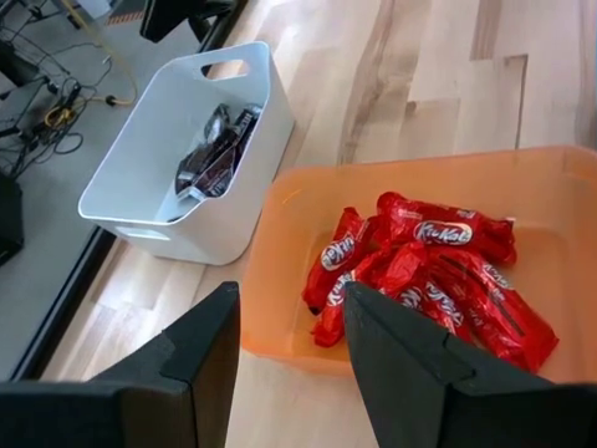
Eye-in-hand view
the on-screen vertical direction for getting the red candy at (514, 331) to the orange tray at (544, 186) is up
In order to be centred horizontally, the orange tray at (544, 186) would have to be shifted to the left.
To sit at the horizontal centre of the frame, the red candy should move left.
